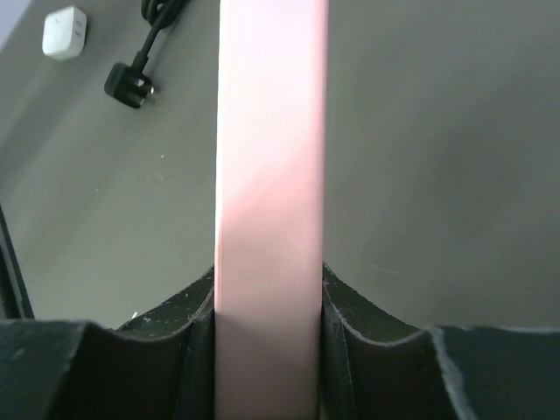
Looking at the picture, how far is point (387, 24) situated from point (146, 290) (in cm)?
28.0

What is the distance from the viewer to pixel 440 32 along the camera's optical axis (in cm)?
22.0

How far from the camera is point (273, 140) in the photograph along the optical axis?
0.08 metres

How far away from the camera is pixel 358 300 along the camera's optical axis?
3.77 inches

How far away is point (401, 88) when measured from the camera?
224 millimetres

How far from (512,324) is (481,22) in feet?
0.58

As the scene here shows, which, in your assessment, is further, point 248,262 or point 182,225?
point 182,225

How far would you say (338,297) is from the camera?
0.319 ft

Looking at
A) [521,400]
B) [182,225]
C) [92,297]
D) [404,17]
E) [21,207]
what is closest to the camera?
[521,400]

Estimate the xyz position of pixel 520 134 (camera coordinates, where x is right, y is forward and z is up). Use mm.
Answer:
(133, 187, 43)

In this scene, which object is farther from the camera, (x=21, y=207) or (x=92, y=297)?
(x=21, y=207)

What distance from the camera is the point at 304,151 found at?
0.08 metres

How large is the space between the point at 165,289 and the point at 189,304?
0.684 feet

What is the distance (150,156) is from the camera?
1.064ft

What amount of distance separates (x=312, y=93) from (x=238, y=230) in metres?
0.04

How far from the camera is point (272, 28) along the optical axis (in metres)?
0.08

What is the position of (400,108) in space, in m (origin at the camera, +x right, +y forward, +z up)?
(0.078, 0.222, 0.068)

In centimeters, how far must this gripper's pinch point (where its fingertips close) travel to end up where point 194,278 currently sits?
14.1

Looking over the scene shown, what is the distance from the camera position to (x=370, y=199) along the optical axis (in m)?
0.22

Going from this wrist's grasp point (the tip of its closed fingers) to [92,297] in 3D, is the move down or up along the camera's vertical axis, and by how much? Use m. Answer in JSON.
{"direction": "down", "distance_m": 0.061}

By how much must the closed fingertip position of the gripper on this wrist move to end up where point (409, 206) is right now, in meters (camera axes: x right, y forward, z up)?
(0.082, 0.058, 0.024)

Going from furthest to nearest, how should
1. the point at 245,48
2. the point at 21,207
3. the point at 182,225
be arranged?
the point at 21,207 → the point at 182,225 → the point at 245,48

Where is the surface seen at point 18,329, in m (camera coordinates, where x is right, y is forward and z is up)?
(-0.026, 0.033, -0.011)

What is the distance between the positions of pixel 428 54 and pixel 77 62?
1.358 feet

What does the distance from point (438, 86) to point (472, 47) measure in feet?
0.10

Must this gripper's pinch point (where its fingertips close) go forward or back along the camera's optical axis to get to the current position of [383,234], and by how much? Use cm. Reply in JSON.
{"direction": "forward", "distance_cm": 6.2}

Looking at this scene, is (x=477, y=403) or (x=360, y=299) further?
(x=360, y=299)
